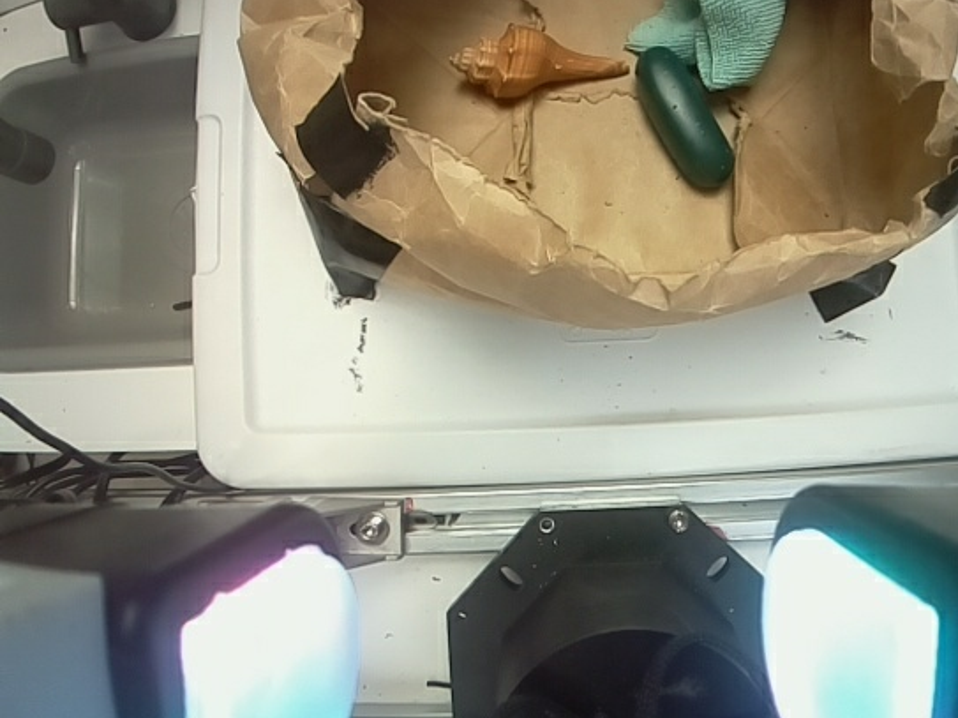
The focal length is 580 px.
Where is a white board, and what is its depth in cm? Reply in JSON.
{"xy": [600, 390], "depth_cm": 28.2}
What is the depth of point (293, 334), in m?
0.288
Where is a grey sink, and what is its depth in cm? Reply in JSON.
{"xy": [89, 223], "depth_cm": 37.5}
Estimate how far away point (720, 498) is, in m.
0.272
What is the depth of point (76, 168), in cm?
37.2
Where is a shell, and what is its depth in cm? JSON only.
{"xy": [531, 64], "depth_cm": 26.6}
